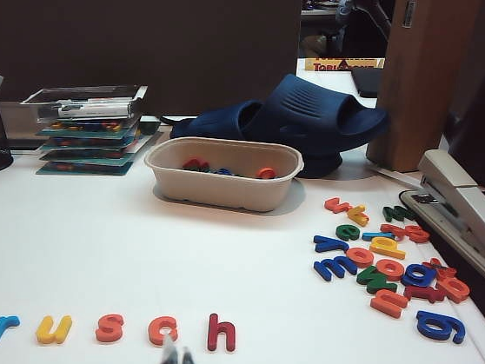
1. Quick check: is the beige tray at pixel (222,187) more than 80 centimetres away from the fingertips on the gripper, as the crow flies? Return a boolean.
false
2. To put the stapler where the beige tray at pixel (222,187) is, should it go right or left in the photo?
left
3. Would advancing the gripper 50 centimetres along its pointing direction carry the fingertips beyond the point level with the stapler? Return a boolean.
true
